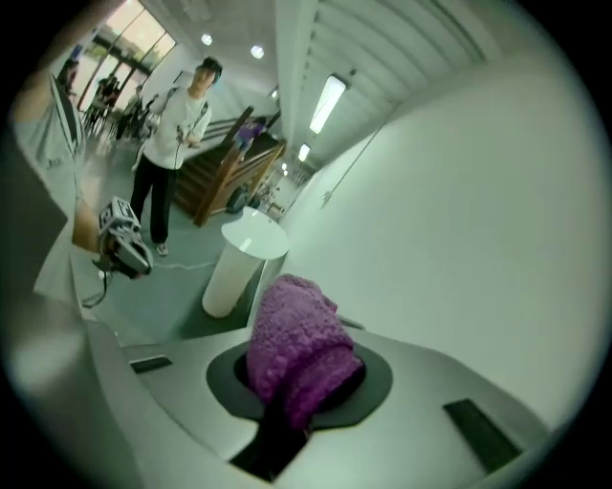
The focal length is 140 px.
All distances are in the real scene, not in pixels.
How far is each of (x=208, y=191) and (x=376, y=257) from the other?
7.379ft

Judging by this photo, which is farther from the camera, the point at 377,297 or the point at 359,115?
the point at 359,115

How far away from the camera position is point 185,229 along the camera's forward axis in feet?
5.27

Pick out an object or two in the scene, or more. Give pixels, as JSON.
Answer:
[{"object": "person", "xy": [168, 154]}, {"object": "cloth", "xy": [296, 343]}]

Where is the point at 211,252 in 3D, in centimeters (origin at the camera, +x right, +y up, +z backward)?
(-120.3, -12.7, -164.9)

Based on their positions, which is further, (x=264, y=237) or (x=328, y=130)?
(x=328, y=130)

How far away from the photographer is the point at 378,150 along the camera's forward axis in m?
0.79

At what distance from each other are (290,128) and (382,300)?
3.42 m

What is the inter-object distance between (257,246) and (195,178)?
2336mm

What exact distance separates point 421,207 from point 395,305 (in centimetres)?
26.3

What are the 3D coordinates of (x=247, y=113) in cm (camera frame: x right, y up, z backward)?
(-151.6, 334.7, -281.7)

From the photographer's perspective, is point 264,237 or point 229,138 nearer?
point 264,237

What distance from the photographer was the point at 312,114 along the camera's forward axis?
1962 mm

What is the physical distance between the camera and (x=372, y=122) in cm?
141.4

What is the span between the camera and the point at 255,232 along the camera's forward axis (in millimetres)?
1150

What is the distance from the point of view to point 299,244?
1.12 meters

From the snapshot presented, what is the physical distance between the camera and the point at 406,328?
0.21 metres

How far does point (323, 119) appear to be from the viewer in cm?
146.5
